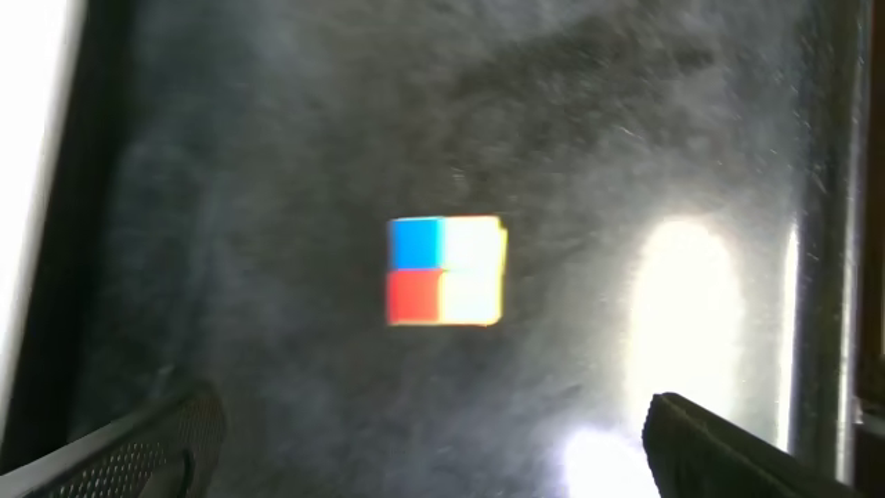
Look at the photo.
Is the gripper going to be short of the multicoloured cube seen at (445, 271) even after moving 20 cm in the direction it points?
nope
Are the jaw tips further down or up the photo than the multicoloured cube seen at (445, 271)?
down
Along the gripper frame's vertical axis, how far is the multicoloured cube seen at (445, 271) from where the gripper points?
3.8 cm down
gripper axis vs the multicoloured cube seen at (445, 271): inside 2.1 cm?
nope
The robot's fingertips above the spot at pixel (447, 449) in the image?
yep
